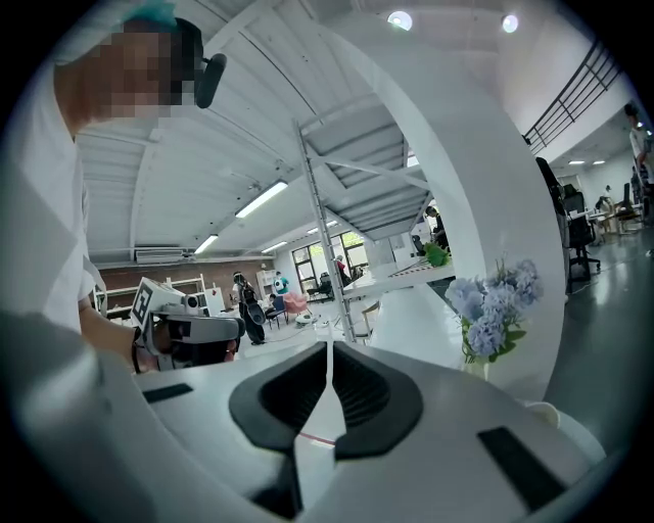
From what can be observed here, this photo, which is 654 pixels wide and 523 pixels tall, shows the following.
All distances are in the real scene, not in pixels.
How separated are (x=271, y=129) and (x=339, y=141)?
1.296 meters

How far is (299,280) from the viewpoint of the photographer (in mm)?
4609

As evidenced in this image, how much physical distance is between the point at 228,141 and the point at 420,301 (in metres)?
2.755

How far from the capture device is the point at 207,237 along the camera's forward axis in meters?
2.880

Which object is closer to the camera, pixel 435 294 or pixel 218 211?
pixel 435 294

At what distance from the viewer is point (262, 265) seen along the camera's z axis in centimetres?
492.6

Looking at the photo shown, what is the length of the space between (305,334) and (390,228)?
2.561m

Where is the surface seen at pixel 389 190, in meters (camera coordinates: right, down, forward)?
(0.313, -0.375, 0.715)

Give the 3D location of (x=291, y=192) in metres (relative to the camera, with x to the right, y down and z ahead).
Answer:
(-0.729, -1.413, 2.850)

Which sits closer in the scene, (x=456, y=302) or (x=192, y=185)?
(x=456, y=302)

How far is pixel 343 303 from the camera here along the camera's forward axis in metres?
0.616

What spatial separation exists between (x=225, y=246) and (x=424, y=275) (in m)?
5.300

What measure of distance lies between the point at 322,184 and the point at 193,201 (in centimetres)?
241.6

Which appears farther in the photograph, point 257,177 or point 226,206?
point 226,206

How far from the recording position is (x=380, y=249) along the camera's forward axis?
453.7 cm

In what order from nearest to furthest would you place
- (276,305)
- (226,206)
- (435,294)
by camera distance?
1. (435,294)
2. (226,206)
3. (276,305)

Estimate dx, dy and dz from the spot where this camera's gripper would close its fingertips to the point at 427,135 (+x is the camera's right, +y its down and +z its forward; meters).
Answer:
(0.253, -0.373, 0.171)

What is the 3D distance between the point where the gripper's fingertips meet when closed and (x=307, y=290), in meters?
4.519

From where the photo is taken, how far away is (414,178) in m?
0.476

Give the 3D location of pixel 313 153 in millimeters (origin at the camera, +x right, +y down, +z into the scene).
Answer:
(-96, -687, 840)

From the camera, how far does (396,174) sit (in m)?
0.502

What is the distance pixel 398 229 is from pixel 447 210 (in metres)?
1.535

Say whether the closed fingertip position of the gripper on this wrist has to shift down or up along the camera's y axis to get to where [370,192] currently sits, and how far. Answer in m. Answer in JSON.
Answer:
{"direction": "up", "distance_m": 0.399}

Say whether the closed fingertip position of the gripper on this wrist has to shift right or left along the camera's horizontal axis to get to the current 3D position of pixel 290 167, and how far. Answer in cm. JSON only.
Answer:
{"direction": "left", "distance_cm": 59.8}

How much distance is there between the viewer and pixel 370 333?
4.764 ft

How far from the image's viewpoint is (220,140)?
4.250 feet

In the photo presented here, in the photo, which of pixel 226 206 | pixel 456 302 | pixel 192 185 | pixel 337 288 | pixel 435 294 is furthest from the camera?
pixel 226 206
